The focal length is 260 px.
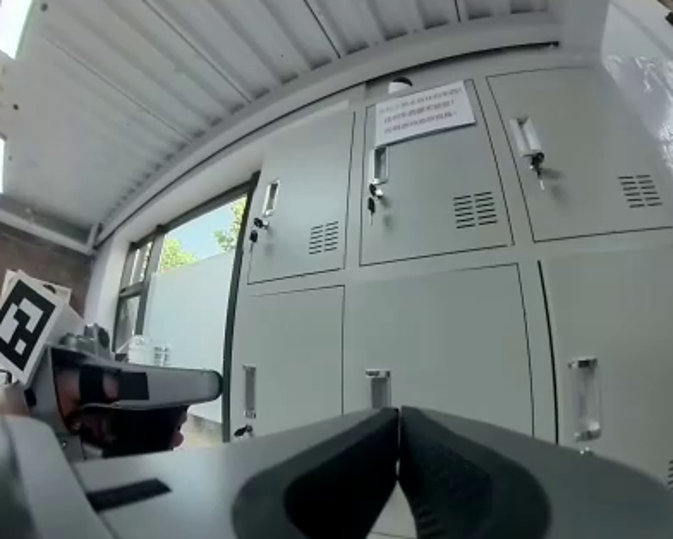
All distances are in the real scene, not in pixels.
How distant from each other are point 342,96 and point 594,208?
59.33 inches

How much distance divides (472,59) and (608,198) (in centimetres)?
132.6

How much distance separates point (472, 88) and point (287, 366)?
27.48 inches

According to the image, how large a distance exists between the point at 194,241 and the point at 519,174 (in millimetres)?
2667

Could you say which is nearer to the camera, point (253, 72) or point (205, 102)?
point (253, 72)

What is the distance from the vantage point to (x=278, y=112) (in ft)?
5.24

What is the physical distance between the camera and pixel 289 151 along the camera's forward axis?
68.9 centimetres

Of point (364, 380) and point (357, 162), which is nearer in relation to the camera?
point (364, 380)

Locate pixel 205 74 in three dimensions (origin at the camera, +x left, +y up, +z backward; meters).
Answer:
(0.951, 1.307, -1.522)

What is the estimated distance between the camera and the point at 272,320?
1.748 feet

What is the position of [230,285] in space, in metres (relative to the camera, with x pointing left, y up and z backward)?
(0.720, -0.106, -1.766)

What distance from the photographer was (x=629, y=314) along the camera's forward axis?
20.5 centimetres

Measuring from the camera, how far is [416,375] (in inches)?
13.71

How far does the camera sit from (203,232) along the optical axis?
2388mm

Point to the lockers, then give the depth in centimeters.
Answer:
(445, 296), 36.1 centimeters

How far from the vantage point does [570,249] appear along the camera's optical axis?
276 mm

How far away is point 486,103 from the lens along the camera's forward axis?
1.392 feet

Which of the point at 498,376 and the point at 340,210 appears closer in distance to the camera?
the point at 498,376
